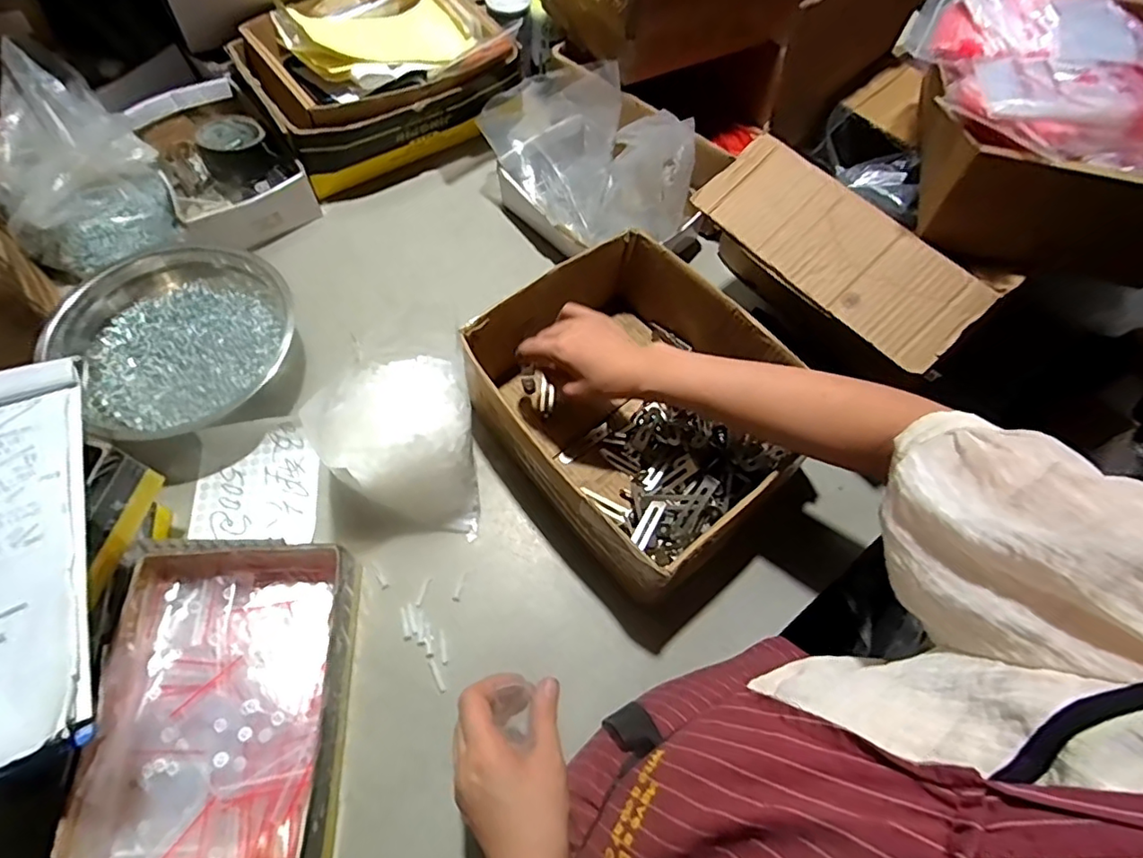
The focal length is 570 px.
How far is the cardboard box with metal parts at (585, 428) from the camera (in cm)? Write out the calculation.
Endpoints: (533, 280), (742, 529)
True size ≈ 34.7 cm
Size in pixels = √((742 - 533)² + (529 - 280)²) = 325 px
Depth = focal length × true size / size in pixels = 570 × 34.7 / 325 = 60.9 cm
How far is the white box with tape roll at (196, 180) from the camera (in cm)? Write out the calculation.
Endpoints: (180, 87), (261, 247)
True size ≈ 24.2 cm
Size in pixels = √((261 - 180)² + (247 - 87)²) = 179 px
Depth = focal length × true size / size in pixels = 570 × 24.2 / 179 = 77.1 cm
